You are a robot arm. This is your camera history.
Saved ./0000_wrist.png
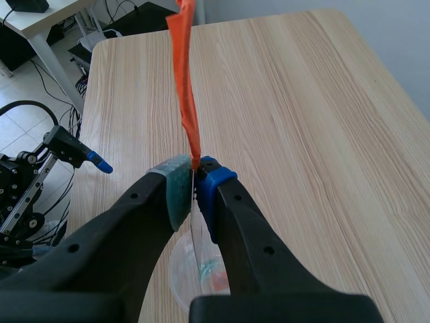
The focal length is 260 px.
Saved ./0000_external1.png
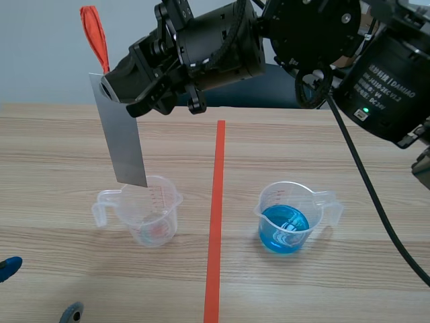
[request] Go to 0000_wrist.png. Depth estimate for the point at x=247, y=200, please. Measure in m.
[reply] 0.089 metres
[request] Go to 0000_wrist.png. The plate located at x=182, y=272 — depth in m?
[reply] 0.277 metres
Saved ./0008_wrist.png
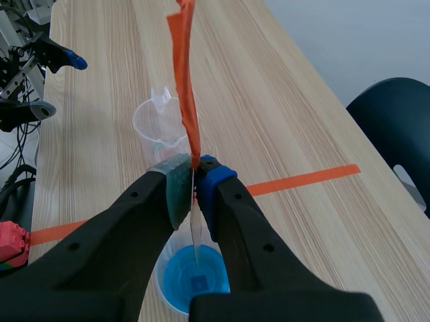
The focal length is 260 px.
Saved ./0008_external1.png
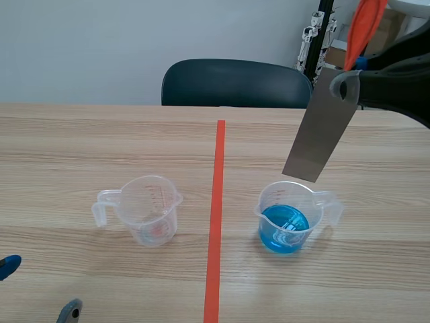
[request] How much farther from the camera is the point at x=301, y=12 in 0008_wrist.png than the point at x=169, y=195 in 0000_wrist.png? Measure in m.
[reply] 0.899 metres
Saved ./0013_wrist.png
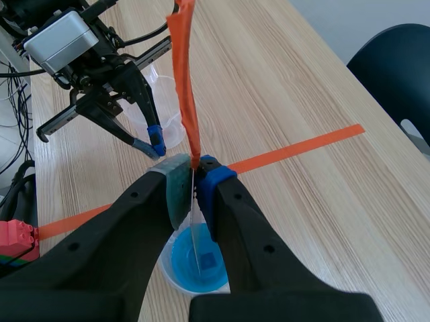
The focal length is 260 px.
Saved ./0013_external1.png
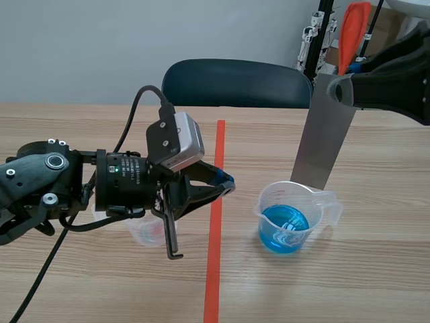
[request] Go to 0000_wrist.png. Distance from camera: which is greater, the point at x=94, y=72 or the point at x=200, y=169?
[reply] The point at x=94, y=72
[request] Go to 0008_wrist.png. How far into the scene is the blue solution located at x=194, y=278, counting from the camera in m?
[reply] 0.332 metres
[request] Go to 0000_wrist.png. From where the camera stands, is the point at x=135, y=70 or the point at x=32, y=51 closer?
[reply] The point at x=135, y=70
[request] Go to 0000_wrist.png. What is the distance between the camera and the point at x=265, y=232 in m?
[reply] 0.073 metres
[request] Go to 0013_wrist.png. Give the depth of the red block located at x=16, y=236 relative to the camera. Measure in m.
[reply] 0.325 metres
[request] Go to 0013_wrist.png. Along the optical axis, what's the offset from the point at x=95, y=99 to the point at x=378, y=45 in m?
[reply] 0.261 metres
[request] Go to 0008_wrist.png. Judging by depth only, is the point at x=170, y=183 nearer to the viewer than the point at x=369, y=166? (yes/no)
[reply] Yes
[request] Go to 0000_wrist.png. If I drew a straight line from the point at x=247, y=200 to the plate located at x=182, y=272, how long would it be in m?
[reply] 0.220 metres
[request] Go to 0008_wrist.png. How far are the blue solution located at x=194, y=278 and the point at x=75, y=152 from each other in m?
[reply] 0.295 metres
